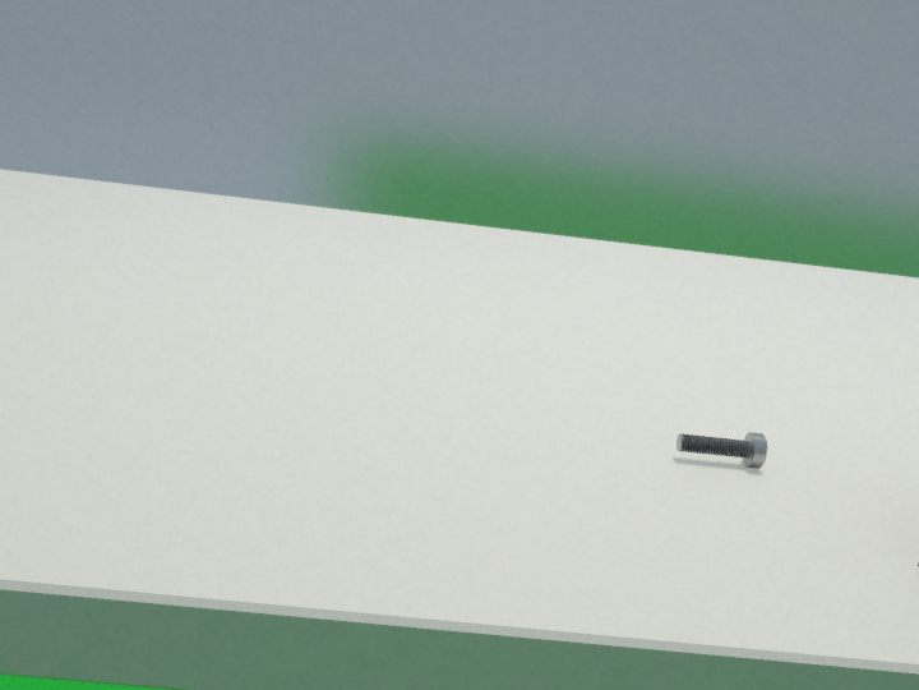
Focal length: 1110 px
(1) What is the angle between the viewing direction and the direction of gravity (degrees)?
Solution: 75 degrees
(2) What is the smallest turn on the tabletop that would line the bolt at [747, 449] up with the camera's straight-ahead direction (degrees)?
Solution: 85 degrees
